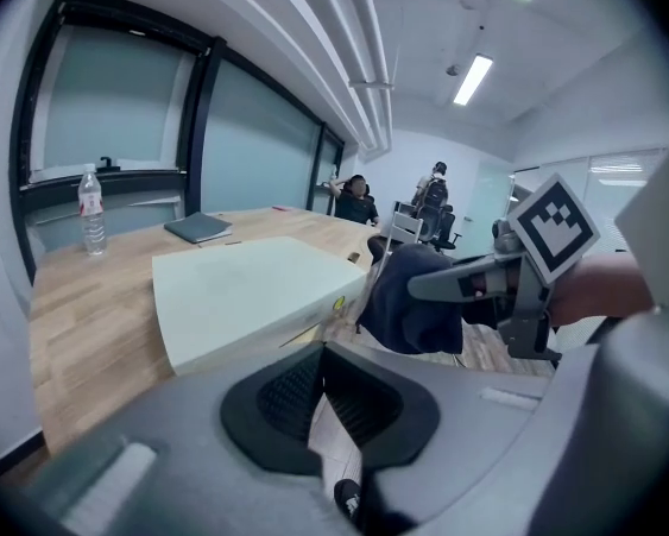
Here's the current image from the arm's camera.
Depth of the spot at (290, 298) from the viewer? Round it. Answer: About 23 cm
how much further back is the spot at (431, 124) compared to the spot at (248, 352)
Round it. Answer: About 277 cm
camera to the spot at (450, 200) distance pls
Round it. Answer: About 343 cm
If I'm looking through this camera, how far away is the spot at (214, 207)? Round it. Answer: About 110 cm
Please compute the straight-line distance between the spot at (290, 298) and the spot at (271, 361). Round it. Answer: About 15 cm
Could you estimate how far the spot at (174, 134) is from the camera? Round it. Answer: About 62 cm
